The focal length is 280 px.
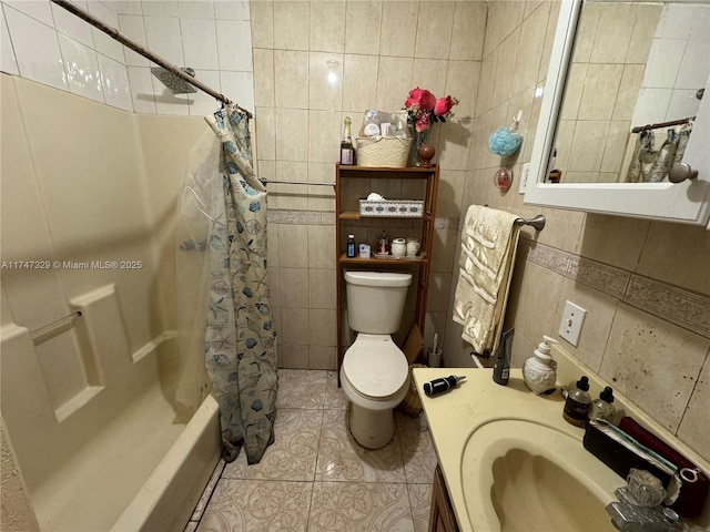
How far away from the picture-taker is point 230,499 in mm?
1212

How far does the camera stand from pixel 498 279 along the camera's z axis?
1.04 metres

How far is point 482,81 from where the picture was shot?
1.50 meters

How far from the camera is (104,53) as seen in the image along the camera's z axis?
1.35 metres

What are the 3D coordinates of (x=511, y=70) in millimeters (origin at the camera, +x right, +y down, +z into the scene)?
(688, -858, 1206)

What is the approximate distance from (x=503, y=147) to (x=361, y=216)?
731 mm

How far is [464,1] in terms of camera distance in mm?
1422

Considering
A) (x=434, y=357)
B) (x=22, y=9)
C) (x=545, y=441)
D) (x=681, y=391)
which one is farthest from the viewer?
(x=434, y=357)

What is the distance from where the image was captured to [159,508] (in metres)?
0.91

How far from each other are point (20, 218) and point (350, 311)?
1443 millimetres

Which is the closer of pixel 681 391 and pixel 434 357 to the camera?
pixel 681 391

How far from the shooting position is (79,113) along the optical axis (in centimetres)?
120

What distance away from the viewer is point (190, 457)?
3.58 feet

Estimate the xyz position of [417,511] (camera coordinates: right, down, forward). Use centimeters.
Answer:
(27, 106, 118)

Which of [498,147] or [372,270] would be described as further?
[372,270]

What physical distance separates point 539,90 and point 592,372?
97 cm

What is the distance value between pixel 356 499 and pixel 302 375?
2.90ft

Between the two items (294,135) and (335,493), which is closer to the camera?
(335,493)

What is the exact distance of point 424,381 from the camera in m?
0.83

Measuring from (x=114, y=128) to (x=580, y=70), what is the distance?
6.25 feet

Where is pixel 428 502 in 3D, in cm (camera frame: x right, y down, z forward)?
(33, 105, 122)

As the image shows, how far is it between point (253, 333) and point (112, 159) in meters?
1.13

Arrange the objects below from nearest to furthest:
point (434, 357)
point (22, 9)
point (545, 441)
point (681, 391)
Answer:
point (681, 391) < point (545, 441) < point (22, 9) < point (434, 357)
